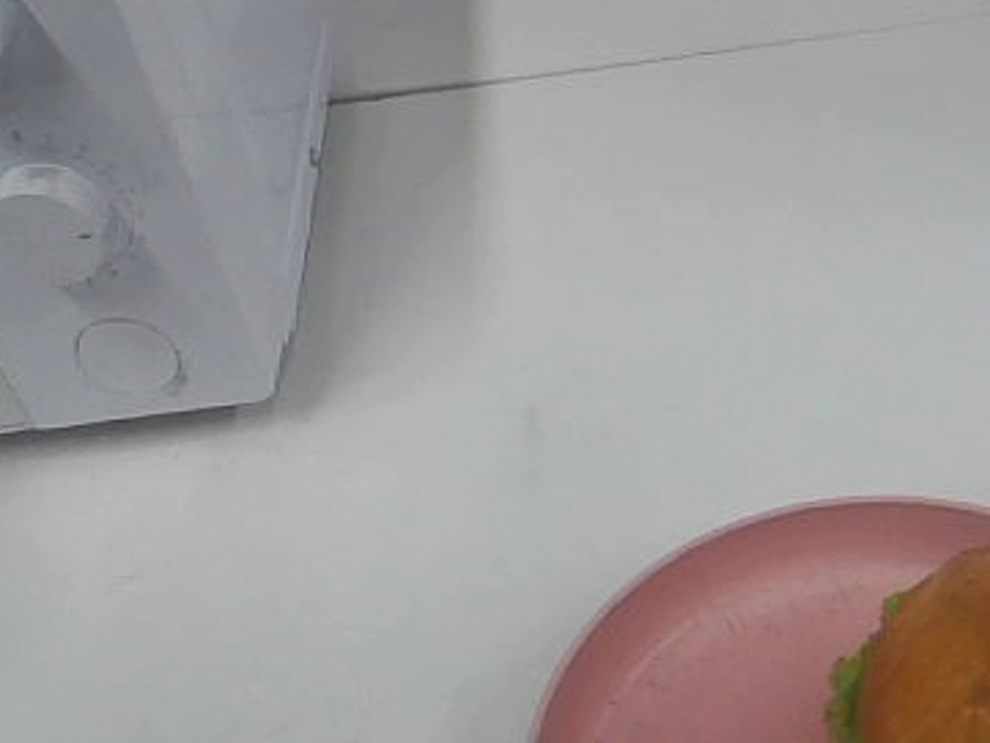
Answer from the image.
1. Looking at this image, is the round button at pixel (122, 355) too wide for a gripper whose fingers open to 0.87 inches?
Yes
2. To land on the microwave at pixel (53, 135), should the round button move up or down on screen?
up
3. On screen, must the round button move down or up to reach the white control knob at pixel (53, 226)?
up
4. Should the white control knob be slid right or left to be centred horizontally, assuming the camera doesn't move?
right
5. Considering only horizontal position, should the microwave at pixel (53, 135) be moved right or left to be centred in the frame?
right
